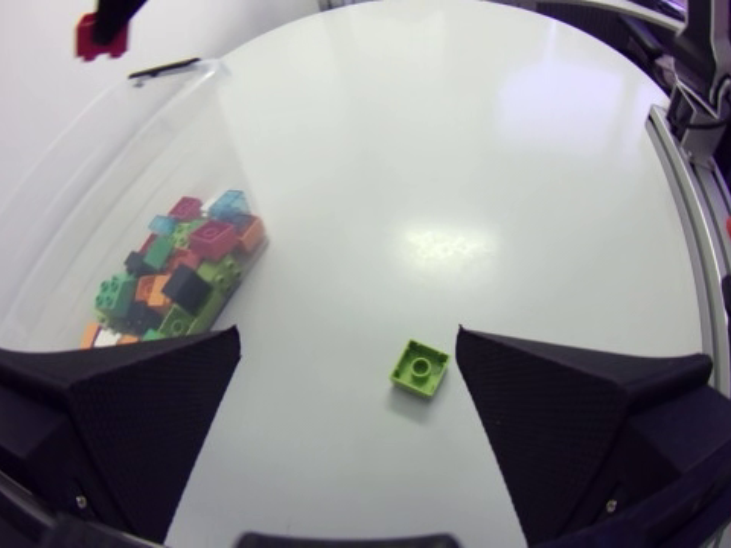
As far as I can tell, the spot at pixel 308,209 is 34.2 cm from the camera.
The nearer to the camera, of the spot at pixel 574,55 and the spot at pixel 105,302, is the spot at pixel 105,302.
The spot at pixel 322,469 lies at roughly 21.7 cm from the camera.
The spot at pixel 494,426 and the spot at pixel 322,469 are 17.2 cm apart.
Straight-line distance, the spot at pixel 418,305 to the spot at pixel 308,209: 15.2 cm.
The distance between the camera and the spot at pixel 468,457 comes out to 20.6 cm.
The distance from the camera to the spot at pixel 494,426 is 9.0 cm.
